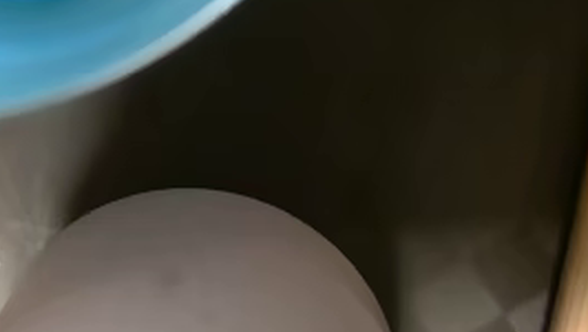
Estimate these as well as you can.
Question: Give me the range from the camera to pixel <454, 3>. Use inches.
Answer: 5.0in

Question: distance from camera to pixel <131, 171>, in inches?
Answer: 5.0in

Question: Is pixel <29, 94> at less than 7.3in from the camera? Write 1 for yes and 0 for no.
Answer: 1

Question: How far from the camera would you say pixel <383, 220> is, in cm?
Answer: 13.2cm

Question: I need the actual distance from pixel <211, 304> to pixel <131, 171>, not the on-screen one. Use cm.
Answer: 4.4cm

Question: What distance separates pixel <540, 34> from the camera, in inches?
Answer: 5.1in

